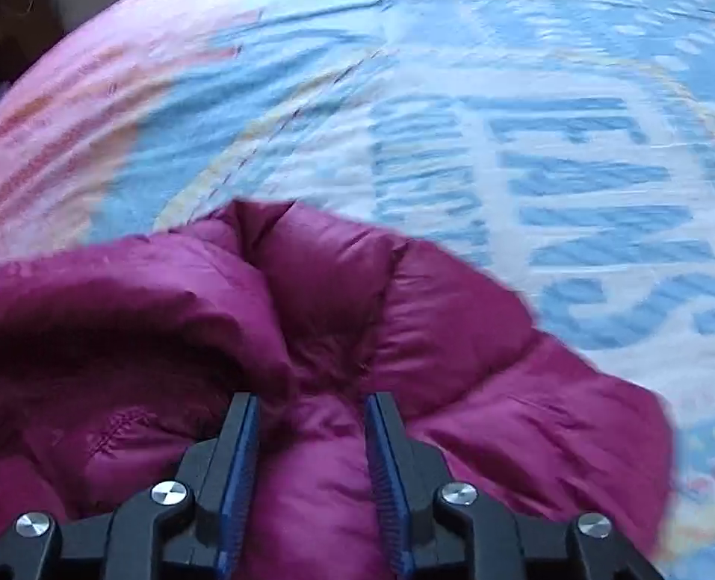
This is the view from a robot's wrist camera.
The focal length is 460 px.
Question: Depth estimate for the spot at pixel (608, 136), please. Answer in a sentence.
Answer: The spot at pixel (608, 136) has a depth from the camera of 20.9 centimetres.

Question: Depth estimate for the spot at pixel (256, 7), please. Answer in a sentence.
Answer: The spot at pixel (256, 7) has a depth from the camera of 44.8 centimetres.

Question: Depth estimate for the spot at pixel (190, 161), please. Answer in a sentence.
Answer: The spot at pixel (190, 161) has a depth from the camera of 24.4 centimetres.

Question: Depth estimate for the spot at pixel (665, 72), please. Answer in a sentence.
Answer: The spot at pixel (665, 72) has a depth from the camera of 25.2 centimetres.

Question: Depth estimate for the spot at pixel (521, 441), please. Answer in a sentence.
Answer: The spot at pixel (521, 441) has a depth from the camera of 10.5 centimetres.

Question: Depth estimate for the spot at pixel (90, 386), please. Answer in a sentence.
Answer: The spot at pixel (90, 386) has a depth from the camera of 12.5 centimetres.

